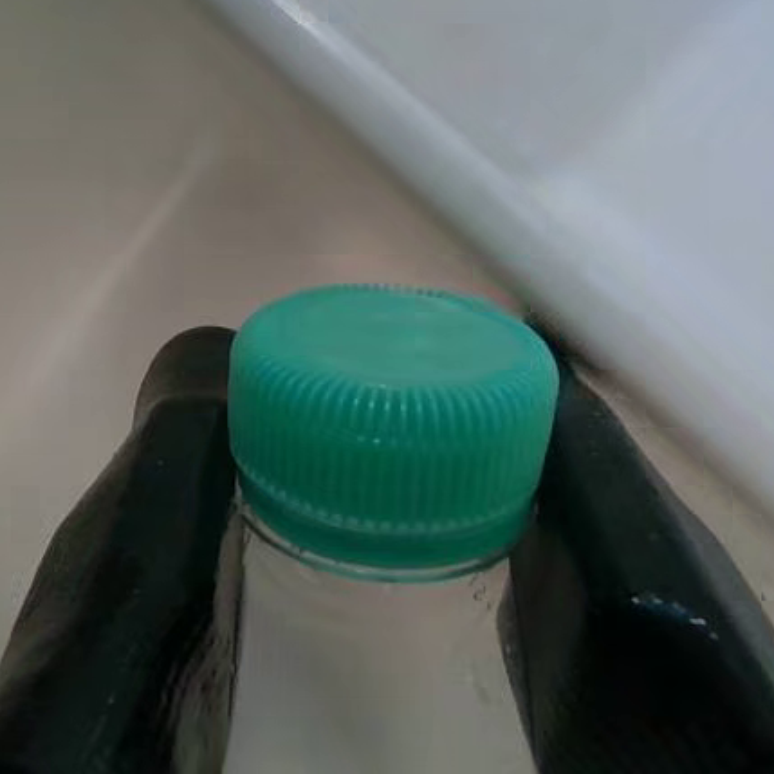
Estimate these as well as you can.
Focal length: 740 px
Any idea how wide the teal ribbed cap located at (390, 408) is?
about 3.0 cm
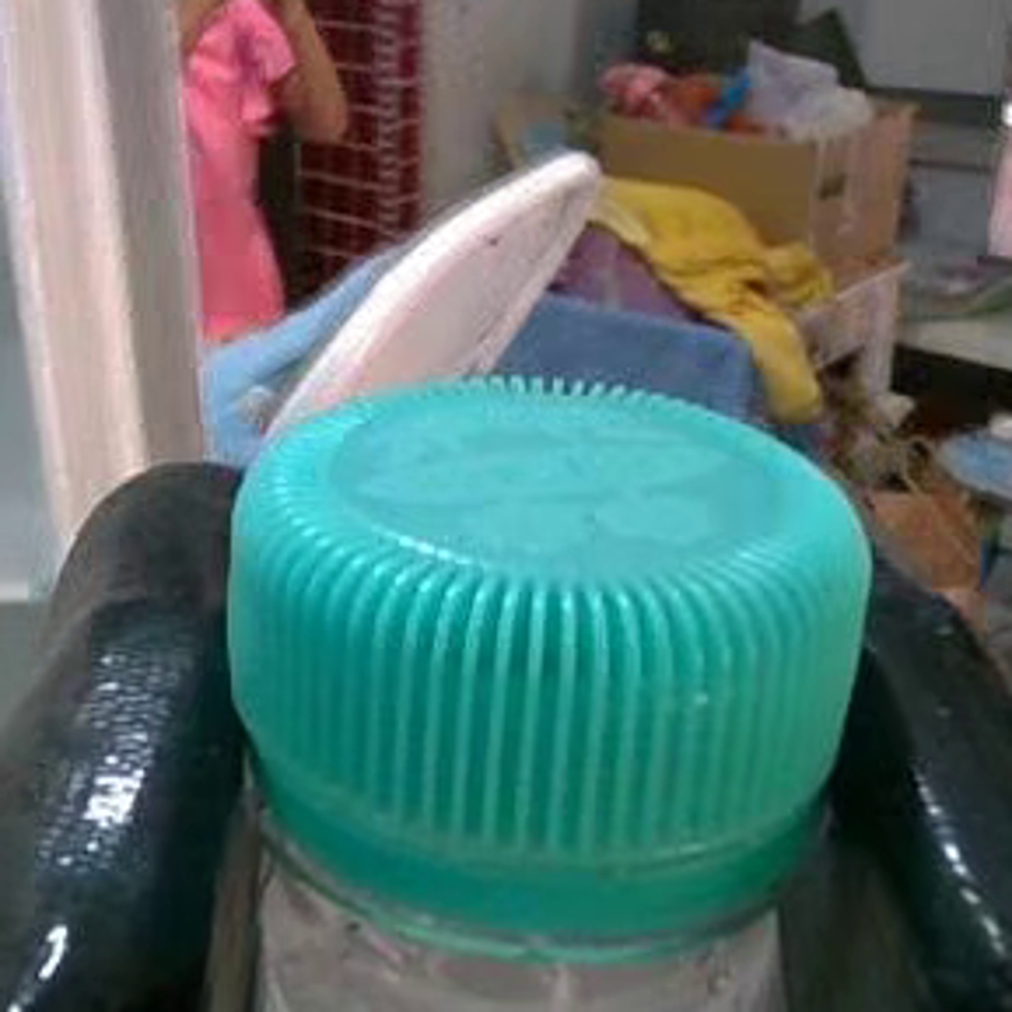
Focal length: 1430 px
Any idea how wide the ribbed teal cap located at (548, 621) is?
about 2.9 cm
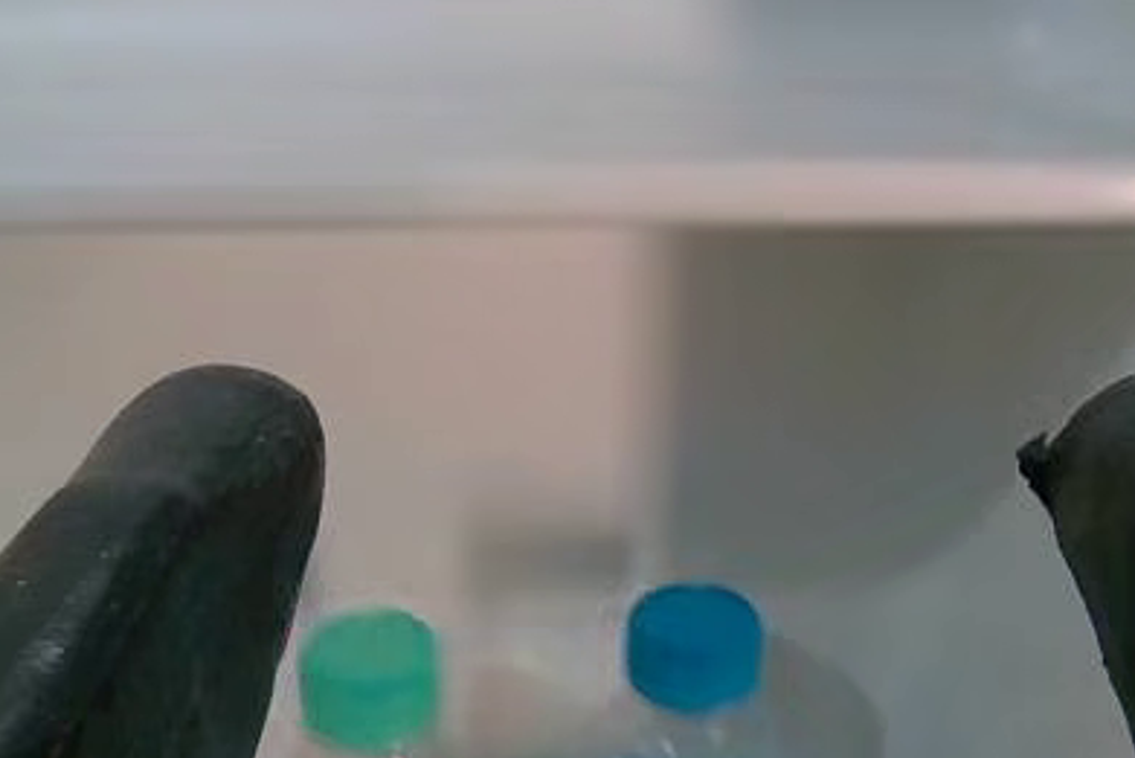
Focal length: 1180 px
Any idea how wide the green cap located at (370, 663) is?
about 2.9 cm
